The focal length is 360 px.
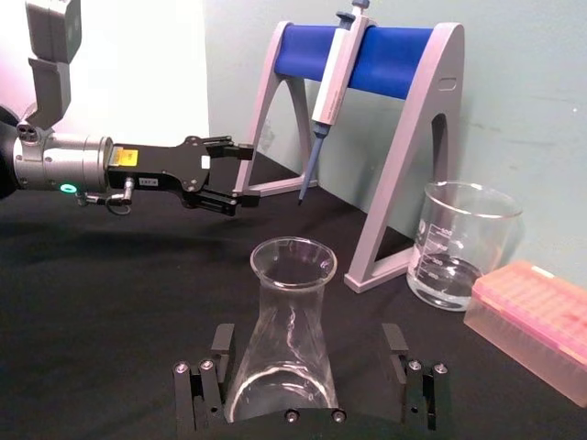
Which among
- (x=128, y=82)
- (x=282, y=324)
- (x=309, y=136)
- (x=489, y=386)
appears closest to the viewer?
(x=282, y=324)

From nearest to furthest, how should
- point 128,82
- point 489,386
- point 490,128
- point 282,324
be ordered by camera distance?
point 282,324, point 489,386, point 490,128, point 128,82

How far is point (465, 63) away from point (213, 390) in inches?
16.84

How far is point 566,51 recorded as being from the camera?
32.5cm

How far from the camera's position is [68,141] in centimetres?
33.3

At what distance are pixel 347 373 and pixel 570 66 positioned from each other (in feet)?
1.114

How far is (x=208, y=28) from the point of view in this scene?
94.5 cm

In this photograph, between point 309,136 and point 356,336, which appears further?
point 309,136

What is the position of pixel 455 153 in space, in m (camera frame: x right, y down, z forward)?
(0.184, -0.075, 0.404)

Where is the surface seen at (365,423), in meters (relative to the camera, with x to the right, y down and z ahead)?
(0.021, 0.057, 0.099)

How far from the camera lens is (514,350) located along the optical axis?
326 millimetres

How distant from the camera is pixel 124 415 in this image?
0.258 metres

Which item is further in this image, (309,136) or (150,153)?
(309,136)

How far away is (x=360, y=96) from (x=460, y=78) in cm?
21.8

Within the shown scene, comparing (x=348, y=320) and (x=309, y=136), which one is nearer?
(x=348, y=320)

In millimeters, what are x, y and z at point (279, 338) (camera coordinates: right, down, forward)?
(-6, 63, 191)

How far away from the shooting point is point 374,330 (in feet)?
1.152

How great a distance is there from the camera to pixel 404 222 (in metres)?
0.525

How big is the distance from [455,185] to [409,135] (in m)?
0.102

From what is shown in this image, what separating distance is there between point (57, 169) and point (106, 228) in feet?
0.588

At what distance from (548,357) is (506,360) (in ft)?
0.114

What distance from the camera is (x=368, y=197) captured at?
1.908 feet

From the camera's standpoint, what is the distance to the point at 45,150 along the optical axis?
1.057ft
